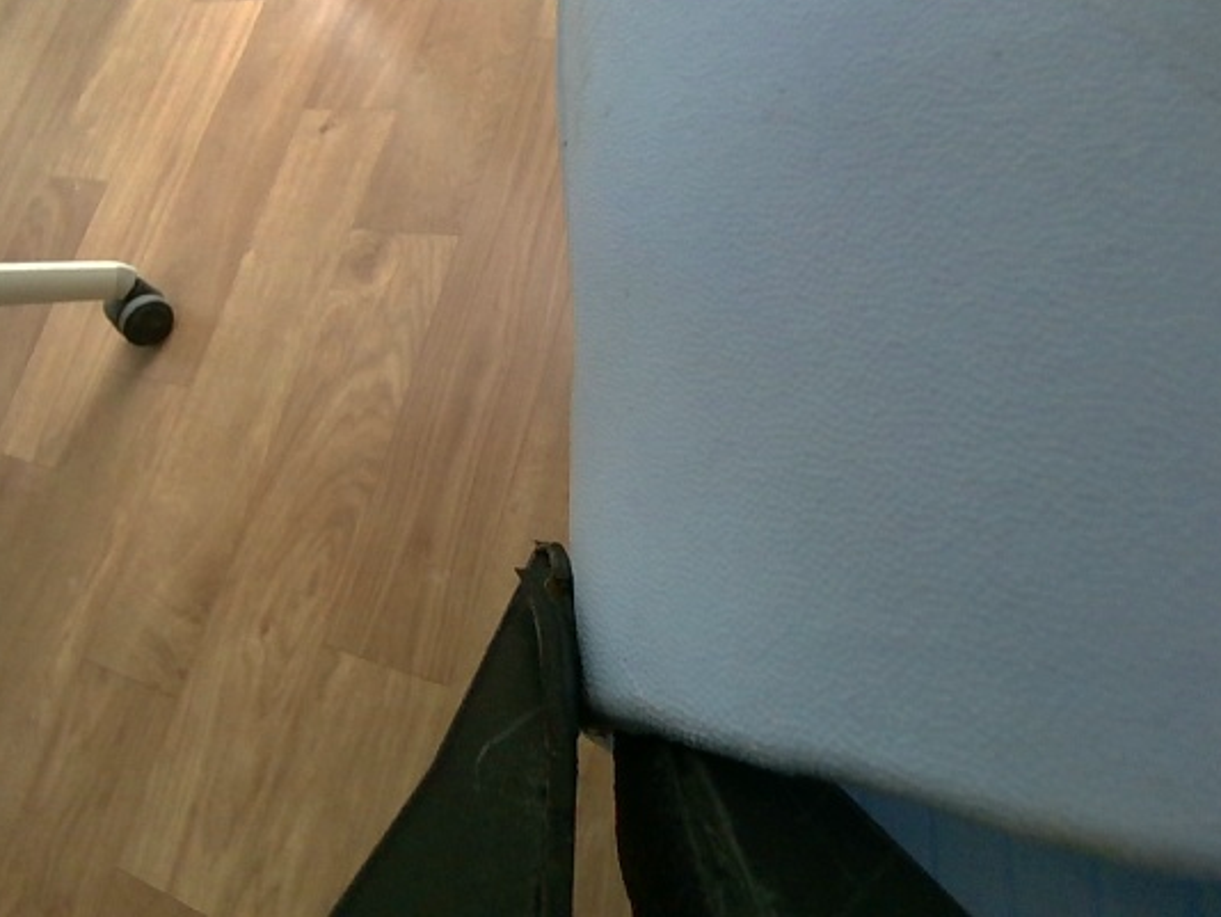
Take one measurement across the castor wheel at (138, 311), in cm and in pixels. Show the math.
True span ≈ 4.9 cm
Edge pixels: (125, 293), (161, 341)
Span in pixels = √((161 − 125)² + (341 − 293)²) = 60 px
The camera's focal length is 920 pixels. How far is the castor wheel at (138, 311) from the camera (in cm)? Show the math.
Distance = focal length × true span ÷ span in pixels = 920 × 4.9 ÷ 60 = 75.1 cm
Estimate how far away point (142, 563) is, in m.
0.693
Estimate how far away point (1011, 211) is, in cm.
6.0
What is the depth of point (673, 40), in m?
0.074
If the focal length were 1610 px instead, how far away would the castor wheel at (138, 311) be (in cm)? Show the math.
Distance = focal length × true span ÷ span in pixels = 1610 × 4.9 ÷ 60 = 131.5 cm
